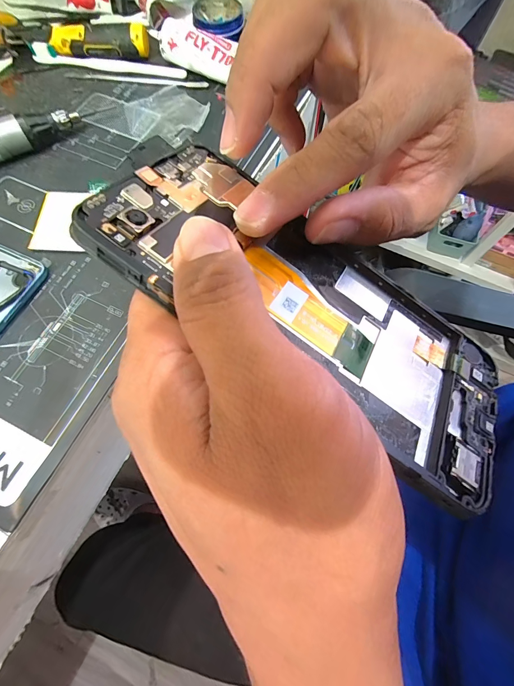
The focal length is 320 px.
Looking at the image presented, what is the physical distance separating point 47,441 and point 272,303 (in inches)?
8.08

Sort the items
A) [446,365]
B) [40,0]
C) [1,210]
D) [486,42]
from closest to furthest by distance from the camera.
[446,365] < [1,210] < [40,0] < [486,42]

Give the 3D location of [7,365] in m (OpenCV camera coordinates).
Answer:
(-0.191, 0.017, 0.241)

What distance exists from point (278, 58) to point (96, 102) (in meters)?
0.36

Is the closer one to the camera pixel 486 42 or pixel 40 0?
pixel 40 0

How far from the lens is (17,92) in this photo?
36.1cm

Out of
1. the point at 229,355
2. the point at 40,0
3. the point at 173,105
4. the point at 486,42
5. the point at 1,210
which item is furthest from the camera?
the point at 486,42

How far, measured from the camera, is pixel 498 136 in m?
0.18

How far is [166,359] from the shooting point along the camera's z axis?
8.1cm

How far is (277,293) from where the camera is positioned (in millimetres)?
115

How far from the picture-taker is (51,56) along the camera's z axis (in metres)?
0.37

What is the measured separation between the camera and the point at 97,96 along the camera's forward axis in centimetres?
36.0

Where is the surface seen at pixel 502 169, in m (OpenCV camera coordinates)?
(0.151, -0.107, 0.193)

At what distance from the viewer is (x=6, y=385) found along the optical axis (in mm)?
236

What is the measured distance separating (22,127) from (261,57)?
1.074 feet

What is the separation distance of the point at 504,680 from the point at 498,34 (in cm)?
115.6

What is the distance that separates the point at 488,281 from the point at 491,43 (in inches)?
22.44

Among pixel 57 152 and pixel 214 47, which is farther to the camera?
pixel 214 47

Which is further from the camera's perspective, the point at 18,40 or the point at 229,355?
the point at 18,40

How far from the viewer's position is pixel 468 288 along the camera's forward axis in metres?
0.41

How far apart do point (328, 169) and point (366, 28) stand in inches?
1.87

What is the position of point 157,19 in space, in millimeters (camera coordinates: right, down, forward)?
(-128, -416, 405)

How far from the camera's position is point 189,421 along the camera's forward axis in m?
0.07
